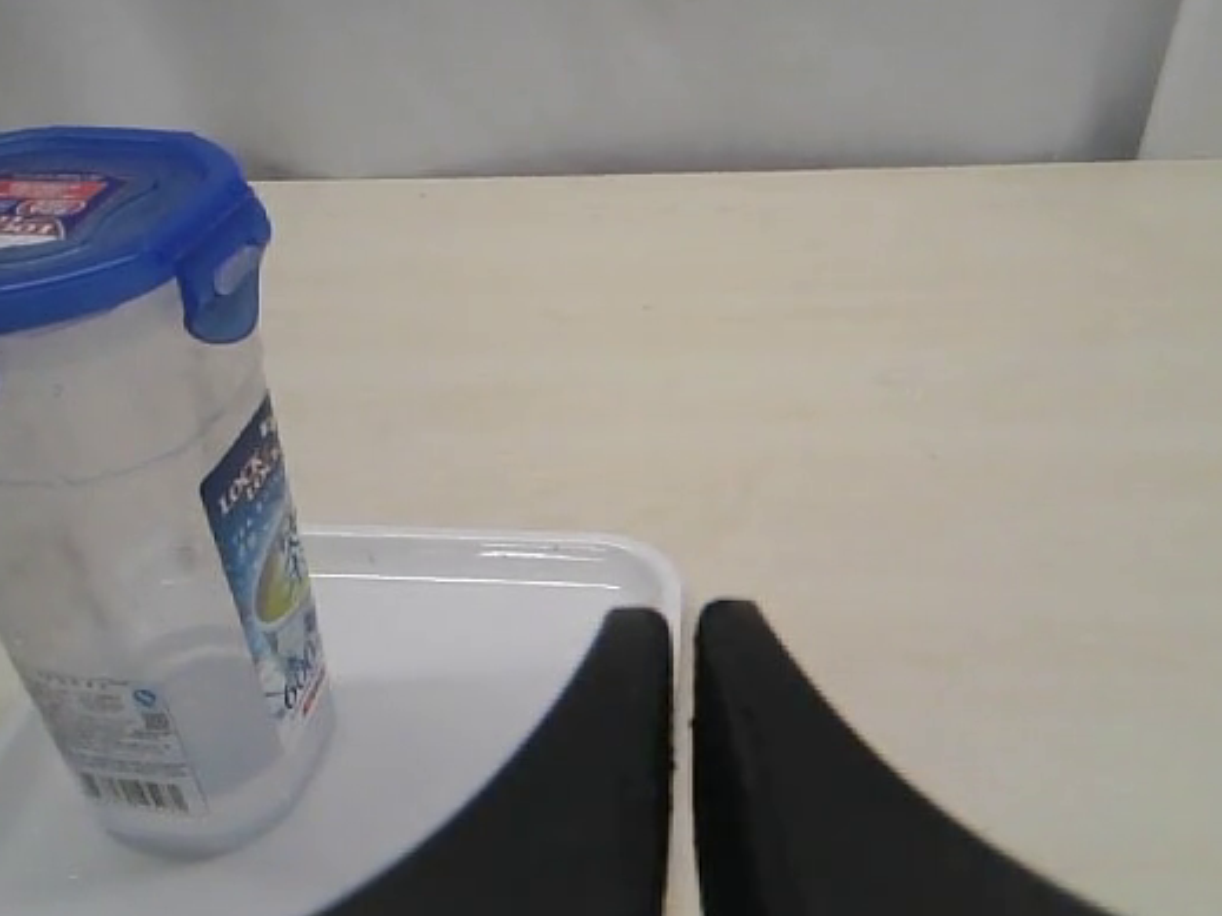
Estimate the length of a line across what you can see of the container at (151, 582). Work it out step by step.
Actual span ≈ 17.9 cm
Edge pixels: (53, 129), (145, 843)
Span in the image = sqrt((145 - 53)^2 + (843 - 129)^2) = 720 px
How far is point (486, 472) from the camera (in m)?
0.455
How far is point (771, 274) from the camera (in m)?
0.593
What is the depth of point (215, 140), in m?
0.709
